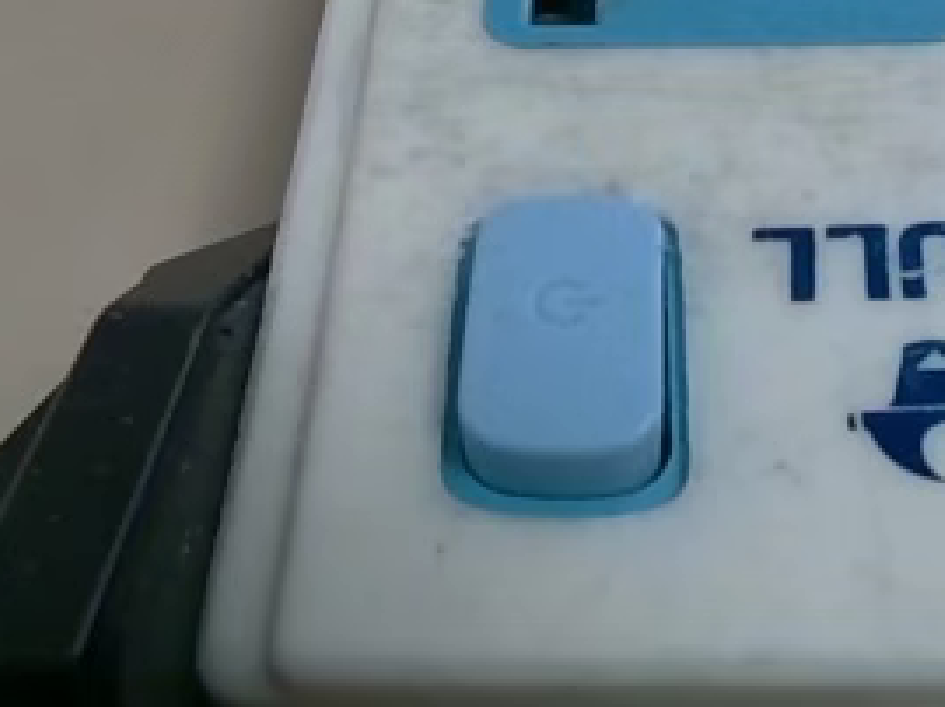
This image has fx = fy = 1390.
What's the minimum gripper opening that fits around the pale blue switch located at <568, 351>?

about 11 mm

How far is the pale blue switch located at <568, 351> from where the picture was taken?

about 73 mm

